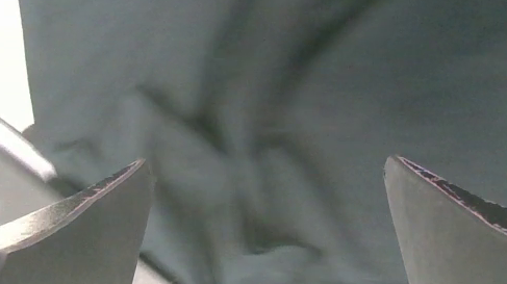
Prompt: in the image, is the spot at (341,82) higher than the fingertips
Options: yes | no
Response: yes

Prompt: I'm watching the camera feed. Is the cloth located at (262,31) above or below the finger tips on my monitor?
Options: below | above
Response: above

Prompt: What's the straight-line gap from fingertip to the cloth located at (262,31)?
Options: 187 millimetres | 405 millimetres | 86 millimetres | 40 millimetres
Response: 86 millimetres

